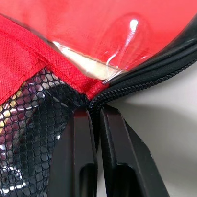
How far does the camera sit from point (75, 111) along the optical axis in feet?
0.275

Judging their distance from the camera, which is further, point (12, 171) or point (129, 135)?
point (12, 171)

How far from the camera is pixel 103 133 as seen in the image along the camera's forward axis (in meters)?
0.077

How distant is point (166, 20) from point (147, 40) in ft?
0.036

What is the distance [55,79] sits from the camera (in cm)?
9.9

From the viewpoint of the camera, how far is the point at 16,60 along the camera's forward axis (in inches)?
4.18

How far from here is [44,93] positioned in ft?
0.328

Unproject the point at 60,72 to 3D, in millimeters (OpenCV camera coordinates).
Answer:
(-20, -14, 99)

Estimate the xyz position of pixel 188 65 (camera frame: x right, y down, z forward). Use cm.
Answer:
(3.6, -1.3, 8.1)

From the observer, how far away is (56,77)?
3.91 inches

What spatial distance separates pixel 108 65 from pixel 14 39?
0.061 meters

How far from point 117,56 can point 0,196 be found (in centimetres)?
9.9

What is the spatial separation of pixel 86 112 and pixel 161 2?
0.058 meters

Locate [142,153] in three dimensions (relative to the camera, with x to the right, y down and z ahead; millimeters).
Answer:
(15, 19, 68)

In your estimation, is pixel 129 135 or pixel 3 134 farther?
pixel 3 134

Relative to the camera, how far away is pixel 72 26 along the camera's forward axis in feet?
0.337

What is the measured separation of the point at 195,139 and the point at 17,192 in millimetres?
93

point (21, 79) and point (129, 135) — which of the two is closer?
point (129, 135)

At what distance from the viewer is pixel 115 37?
9.3cm

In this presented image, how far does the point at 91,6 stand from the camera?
0.099m

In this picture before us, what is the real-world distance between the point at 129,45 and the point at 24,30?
6.3cm
